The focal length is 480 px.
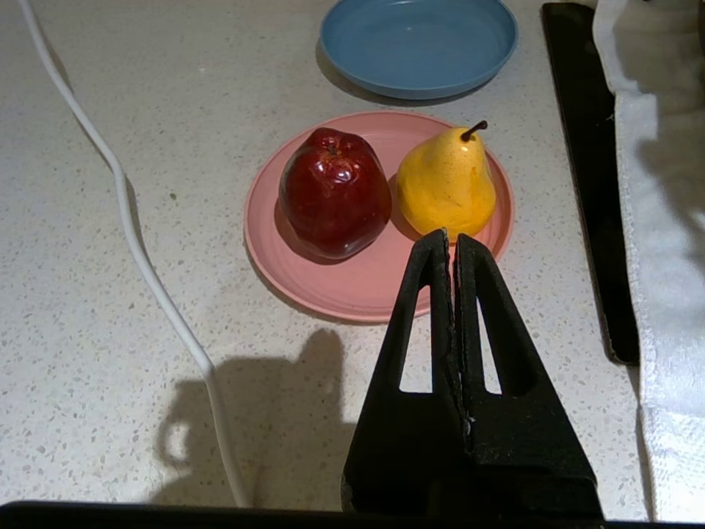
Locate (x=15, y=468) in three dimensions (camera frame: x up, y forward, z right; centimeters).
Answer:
(-12.4, 30.5, -20.2)

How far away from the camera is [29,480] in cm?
30.0

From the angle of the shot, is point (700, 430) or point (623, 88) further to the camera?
point (623, 88)

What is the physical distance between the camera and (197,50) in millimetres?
550

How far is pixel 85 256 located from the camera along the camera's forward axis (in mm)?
394

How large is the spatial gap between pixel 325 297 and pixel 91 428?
168 millimetres

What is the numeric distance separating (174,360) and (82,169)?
0.744 ft

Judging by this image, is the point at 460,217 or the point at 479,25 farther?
the point at 479,25

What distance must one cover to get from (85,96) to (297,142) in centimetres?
26.4

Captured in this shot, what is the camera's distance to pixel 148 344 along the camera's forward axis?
0.343 m

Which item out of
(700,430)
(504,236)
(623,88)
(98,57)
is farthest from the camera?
(98,57)

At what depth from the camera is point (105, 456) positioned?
0.302m

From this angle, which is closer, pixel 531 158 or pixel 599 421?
pixel 599 421

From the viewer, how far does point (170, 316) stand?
35.2 cm

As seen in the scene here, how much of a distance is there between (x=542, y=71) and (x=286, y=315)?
35.9 cm

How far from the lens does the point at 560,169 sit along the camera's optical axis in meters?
0.396

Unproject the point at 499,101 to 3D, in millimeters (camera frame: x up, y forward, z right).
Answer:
(159, 454, 143)

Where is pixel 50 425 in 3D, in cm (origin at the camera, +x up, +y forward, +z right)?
(-10.2, 31.7, -19.0)

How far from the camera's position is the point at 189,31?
0.573 metres

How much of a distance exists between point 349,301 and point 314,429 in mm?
90

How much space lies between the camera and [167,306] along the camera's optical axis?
13.99 inches

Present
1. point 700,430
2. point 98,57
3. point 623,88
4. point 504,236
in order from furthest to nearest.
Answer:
point 98,57, point 623,88, point 504,236, point 700,430

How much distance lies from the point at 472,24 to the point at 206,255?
382 millimetres
